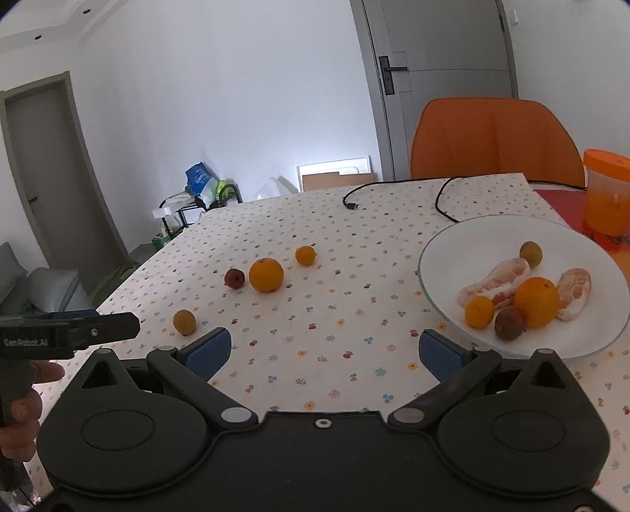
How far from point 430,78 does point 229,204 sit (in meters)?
1.530

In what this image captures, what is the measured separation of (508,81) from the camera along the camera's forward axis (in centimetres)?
119.9

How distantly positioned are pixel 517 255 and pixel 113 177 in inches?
116.69

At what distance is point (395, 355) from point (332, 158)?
5.489ft

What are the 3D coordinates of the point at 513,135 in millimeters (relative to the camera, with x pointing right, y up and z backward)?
(490, 324, -596)

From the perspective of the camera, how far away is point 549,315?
176mm

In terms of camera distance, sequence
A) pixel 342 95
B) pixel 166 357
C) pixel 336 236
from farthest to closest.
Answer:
pixel 342 95, pixel 336 236, pixel 166 357

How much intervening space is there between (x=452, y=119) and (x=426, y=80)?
3.243 ft

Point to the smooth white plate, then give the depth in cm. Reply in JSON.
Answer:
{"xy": [472, 236], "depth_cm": 28.6}

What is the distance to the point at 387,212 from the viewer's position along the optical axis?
443 mm

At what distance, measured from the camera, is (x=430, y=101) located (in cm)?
64.8

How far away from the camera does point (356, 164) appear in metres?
1.710

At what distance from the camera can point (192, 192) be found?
1887mm

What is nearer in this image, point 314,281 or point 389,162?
point 314,281

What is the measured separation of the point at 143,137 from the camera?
6.183ft

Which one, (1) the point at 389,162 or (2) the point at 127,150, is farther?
(2) the point at 127,150

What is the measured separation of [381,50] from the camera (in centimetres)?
130.4

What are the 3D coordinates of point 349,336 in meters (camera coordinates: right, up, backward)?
(0.022, -0.064, -0.244)
